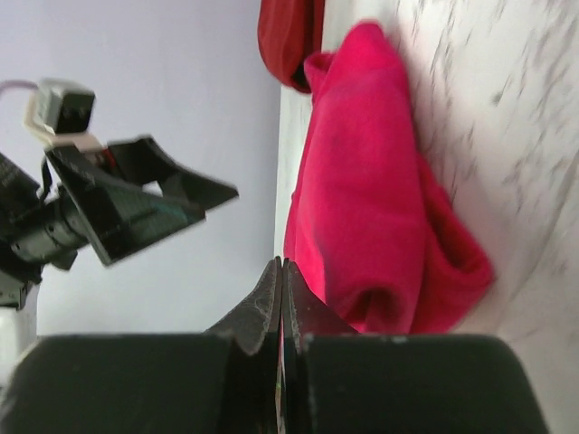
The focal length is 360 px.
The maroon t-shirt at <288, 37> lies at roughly 34.5 centimeters from the camera.
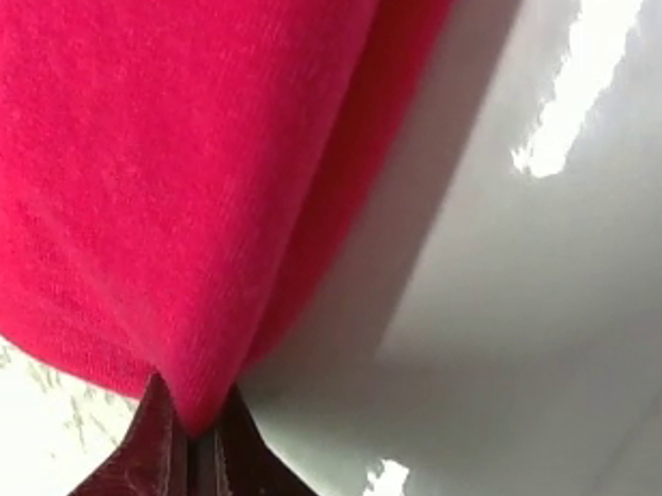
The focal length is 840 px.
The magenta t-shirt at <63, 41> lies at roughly 12.1 centimeters from the camera.
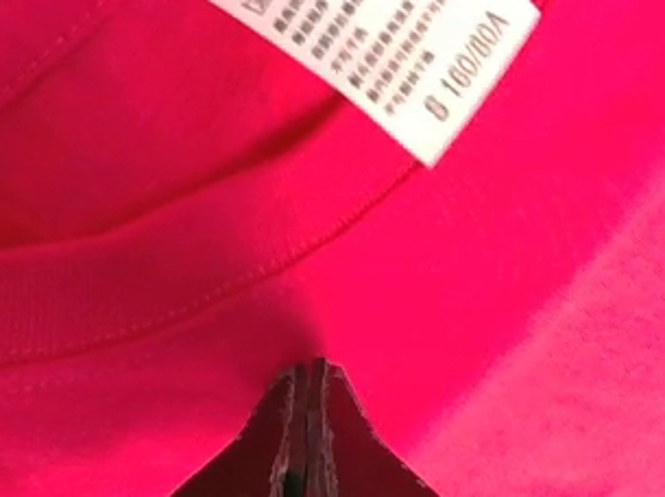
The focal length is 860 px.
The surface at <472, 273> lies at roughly 15.4 centimeters from the camera.
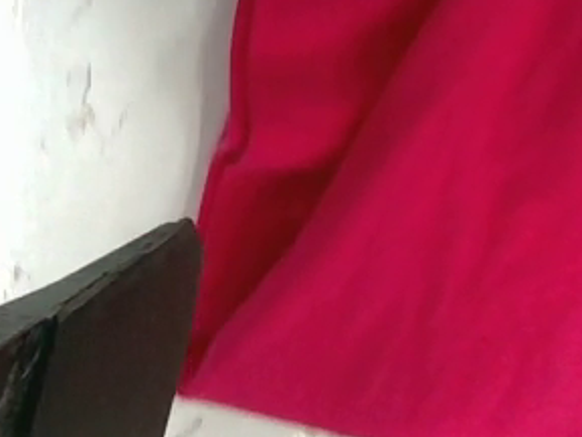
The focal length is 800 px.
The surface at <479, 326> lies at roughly 24.1 centimeters from the camera.
